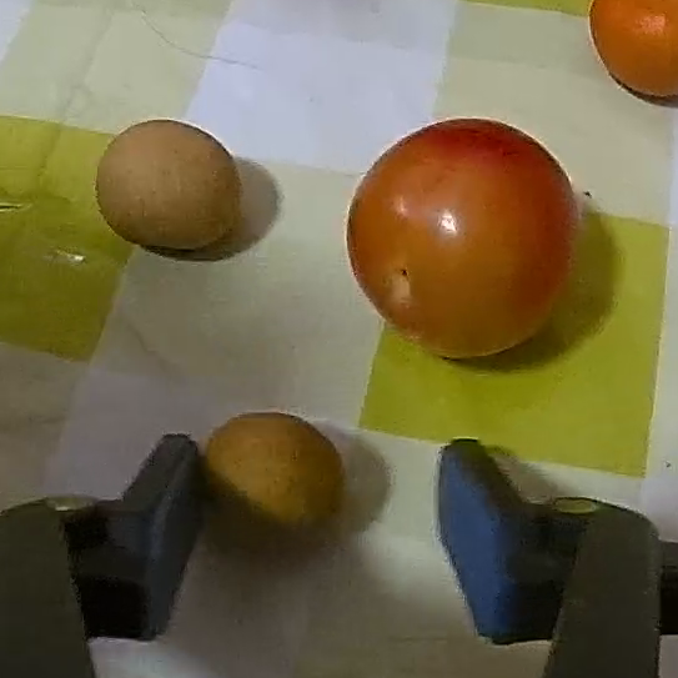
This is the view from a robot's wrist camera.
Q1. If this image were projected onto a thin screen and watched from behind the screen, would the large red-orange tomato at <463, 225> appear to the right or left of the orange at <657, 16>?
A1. right

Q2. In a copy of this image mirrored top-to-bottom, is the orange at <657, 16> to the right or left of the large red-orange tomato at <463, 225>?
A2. right

